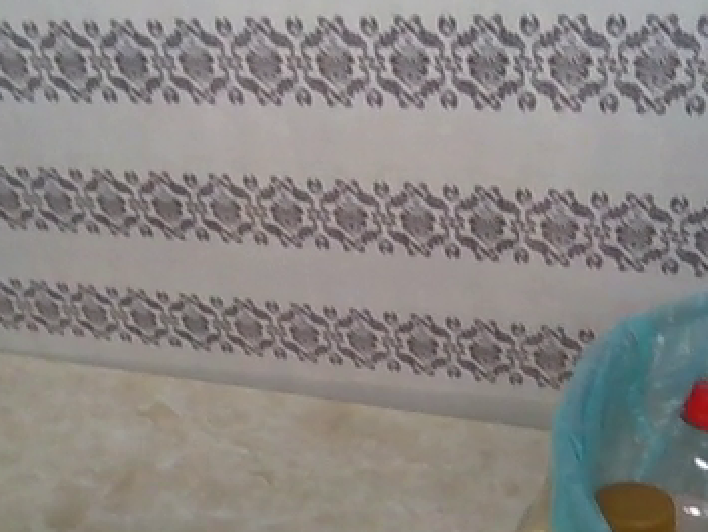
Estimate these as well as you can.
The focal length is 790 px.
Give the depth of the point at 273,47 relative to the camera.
approximately 25.1 in
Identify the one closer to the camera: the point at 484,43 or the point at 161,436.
the point at 484,43
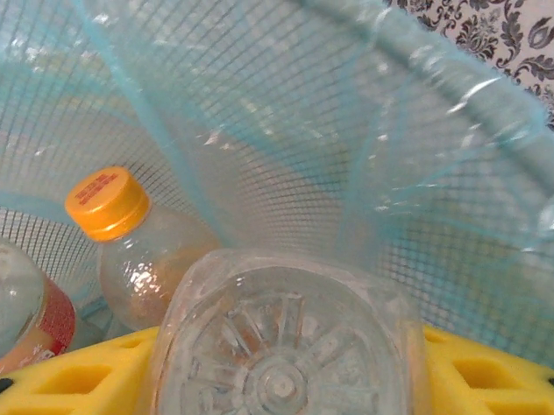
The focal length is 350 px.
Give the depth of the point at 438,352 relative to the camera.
approximately 2.9 in
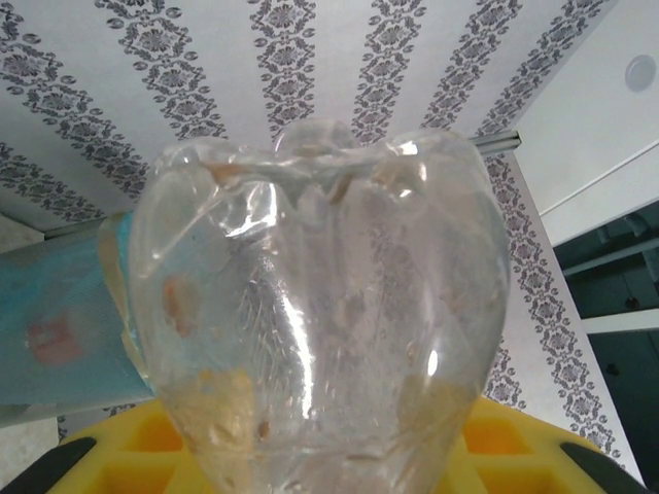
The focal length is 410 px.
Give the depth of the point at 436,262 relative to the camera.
approximately 3.1 in
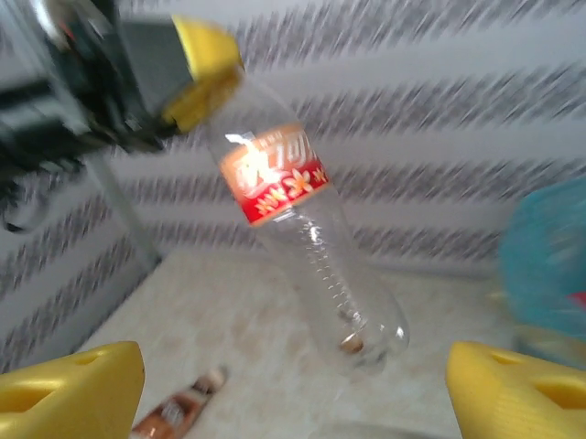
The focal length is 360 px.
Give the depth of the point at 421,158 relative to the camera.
approximately 23.7 in
